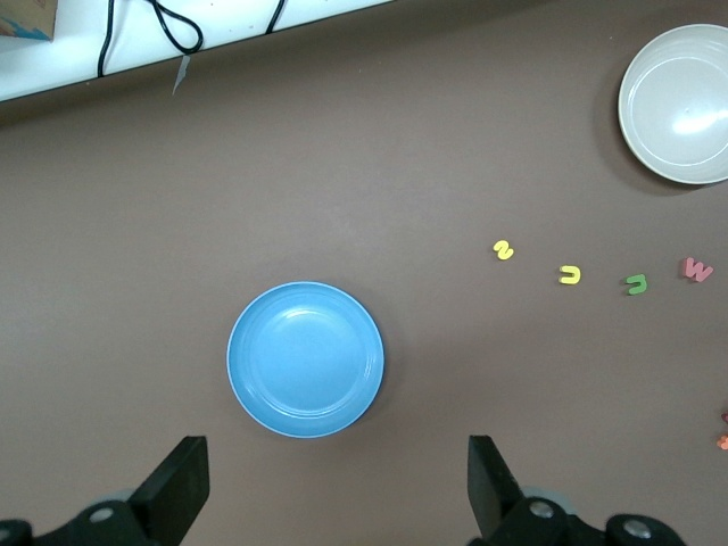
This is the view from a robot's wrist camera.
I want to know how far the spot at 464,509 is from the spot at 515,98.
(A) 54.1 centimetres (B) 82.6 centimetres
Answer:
A
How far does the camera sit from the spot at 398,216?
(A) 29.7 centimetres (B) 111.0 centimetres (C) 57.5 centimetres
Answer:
C
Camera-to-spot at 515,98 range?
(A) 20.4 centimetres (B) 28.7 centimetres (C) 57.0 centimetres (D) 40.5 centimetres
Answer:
C
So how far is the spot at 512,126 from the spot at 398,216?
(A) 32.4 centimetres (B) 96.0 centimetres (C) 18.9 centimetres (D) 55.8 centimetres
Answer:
C
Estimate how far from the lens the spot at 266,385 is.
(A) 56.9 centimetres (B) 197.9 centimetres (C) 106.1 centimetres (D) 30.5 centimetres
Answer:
A
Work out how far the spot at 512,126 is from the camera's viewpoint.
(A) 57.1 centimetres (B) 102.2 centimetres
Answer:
A
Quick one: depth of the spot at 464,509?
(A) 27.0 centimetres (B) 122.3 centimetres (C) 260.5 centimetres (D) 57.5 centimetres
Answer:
D
